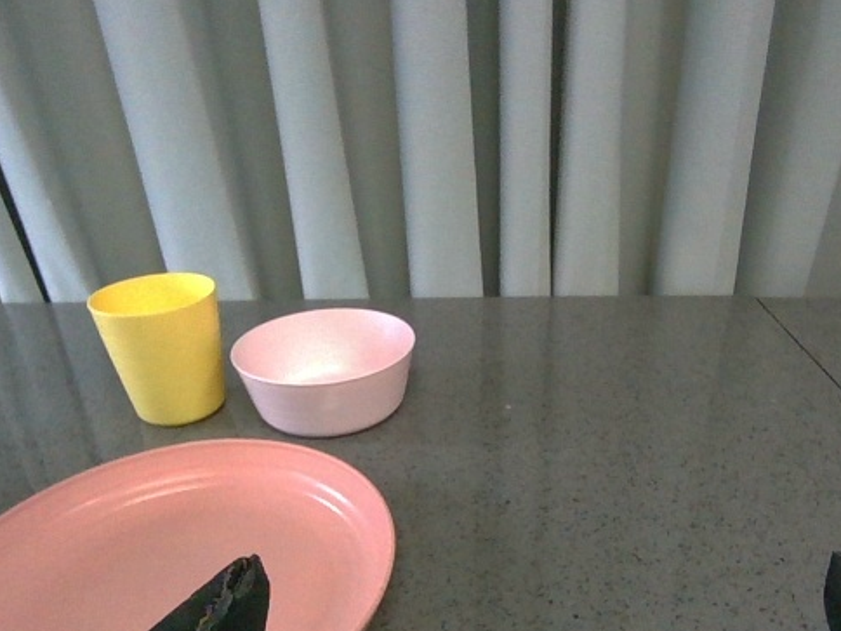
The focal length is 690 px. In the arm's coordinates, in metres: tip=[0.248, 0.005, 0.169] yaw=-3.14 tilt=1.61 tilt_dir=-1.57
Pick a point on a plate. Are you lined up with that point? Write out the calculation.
Plate: at (54, 588)
Spot straight below the gripper: below the image
Error right in the image ≈ -0.206 m
Error up in the image ≈ 0.166 m
Image right, in the arm's axes = (cos(yaw), sin(yaw)) = (cos(-3.14), sin(-3.14)) = (-1.000, -0.002)
Image up, in the arm's axes = (-sin(yaw), cos(yaw)) = (0.002, -1.000)
Move = error right * image right + error up * image up = -0.206 * (-1.000, -0.002) + 0.166 * (0.002, -1.000) = (0.206, -0.166) m
New position = tip + move = (0.248, 0.005) + (0.206, -0.166) = (0.454, -0.161) m
Length of the move = sqrt(0.206^2 + (-0.166)^2) = 0.265 m
Lined up (within 0.02 m)? 0.265 >= 0.02, so no
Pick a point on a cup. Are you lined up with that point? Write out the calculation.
Cup: at (158, 327)
Spot straight below the gripper: below the image
Error right in the image ≈ -0.197 m
Error up in the image ≈ 0.310 m
Image right, in the arm's axes = (cos(yaw), sin(yaw)) = (cos(-3.14), sin(-3.14)) = (-1.000, -0.002)
Image up, in the arm's axes = (-sin(yaw), cos(yaw)) = (0.002, -1.000)
Move = error right * image right + error up * image up = -0.197 * (-1.000, -0.002) + 0.310 * (0.002, -1.000) = (0.198, -0.310) m
New position = tip + move = (0.248, 0.005) + (0.198, -0.310) = (0.446, -0.305) m
Length of the move = sqrt(0.198^2 + (-0.310)^2) = 0.368 m
Lined up (within 0.02 m)? 0.368 >= 0.02, so no
